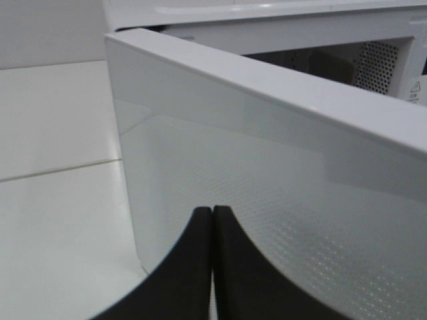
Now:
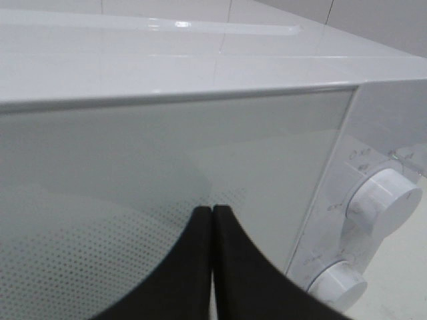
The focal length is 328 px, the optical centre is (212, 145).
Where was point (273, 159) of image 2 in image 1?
out of view
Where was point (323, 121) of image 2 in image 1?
out of view
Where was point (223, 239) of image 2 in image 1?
on the gripper
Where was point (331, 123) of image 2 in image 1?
out of view
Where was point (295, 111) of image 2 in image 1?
out of view
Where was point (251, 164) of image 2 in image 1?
out of view
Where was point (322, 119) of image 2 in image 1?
out of view
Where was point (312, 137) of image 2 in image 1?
out of view
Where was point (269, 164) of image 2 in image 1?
out of view
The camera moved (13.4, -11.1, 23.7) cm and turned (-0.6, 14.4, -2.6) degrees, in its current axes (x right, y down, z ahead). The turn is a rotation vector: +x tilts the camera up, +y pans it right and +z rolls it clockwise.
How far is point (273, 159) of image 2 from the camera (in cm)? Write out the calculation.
Match in image 1: out of view, so can't triangulate
Depth ≈ 13.4 cm
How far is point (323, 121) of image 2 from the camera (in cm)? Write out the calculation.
Match in image 1: out of view, so can't triangulate
Depth ≈ 13.7 cm
